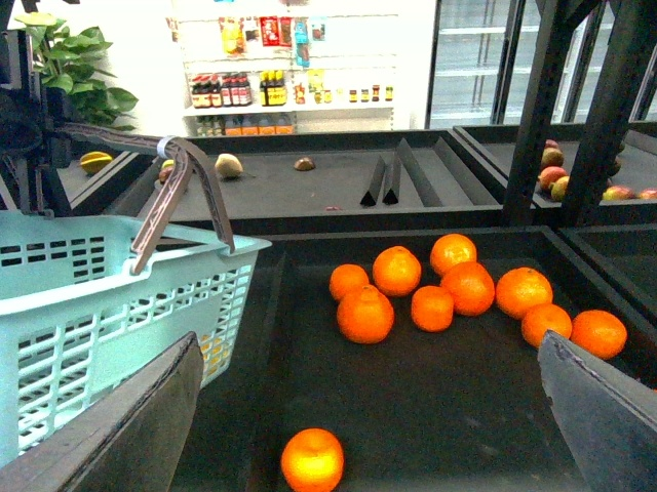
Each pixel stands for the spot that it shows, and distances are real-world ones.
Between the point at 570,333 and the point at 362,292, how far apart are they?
1.085 ft

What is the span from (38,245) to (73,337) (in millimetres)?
252

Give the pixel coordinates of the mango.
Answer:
(211, 355)

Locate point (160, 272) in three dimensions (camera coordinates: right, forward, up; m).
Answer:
(-0.144, 0.348, -0.018)

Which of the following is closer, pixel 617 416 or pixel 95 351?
pixel 617 416

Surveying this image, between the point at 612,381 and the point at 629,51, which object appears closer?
the point at 612,381

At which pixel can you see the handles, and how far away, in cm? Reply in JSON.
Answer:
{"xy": [169, 201], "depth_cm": 33.2}

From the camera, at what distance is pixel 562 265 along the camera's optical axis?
31.29 inches

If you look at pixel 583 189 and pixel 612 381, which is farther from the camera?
pixel 583 189

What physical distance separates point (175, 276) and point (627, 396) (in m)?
0.353

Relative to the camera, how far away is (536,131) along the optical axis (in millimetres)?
819

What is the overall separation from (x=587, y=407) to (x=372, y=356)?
0.615 metres

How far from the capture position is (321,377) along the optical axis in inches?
25.22

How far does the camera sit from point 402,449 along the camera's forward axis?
1.767ft

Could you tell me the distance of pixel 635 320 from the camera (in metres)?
0.631

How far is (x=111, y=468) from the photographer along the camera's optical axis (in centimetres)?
6.6

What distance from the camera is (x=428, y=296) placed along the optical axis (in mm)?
709

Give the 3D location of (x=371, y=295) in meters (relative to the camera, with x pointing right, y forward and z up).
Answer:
(0.071, 0.692, -0.076)

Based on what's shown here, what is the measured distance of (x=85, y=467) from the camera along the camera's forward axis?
6.1cm
